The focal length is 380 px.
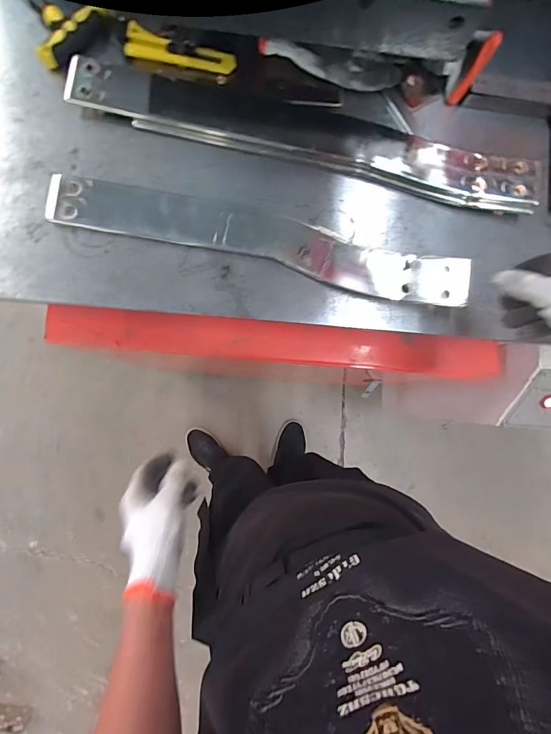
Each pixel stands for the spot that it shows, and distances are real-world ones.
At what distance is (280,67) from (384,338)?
0.38m

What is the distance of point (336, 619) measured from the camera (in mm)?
248

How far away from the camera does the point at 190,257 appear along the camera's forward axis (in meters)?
0.46

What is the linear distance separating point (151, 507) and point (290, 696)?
260mm

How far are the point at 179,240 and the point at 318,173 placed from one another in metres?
0.19

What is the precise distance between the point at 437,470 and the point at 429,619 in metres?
1.29

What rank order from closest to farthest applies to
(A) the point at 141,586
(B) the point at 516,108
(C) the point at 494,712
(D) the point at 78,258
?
(C) the point at 494,712 < (A) the point at 141,586 < (D) the point at 78,258 < (B) the point at 516,108

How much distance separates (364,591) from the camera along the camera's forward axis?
0.26m

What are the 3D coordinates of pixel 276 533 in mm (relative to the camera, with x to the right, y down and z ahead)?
(1, 172, 391)

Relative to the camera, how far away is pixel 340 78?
47.4 cm

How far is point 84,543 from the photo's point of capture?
1249 millimetres

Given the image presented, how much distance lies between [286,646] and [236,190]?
450 millimetres

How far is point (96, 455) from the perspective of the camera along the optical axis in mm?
1239

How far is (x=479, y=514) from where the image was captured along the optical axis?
4.801ft

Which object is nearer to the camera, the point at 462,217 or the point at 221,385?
the point at 462,217

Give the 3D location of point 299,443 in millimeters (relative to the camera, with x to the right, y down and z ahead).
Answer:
(83, 267, 1318)

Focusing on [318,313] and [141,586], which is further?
[318,313]

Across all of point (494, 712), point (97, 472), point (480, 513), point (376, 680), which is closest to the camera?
point (494, 712)

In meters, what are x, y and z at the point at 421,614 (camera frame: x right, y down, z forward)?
(0.087, 0.149, 0.228)

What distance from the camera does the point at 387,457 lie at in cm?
135.8

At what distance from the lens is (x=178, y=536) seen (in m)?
0.43

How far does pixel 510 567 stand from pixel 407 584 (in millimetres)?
81

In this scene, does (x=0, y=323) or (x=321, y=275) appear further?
(x=0, y=323)
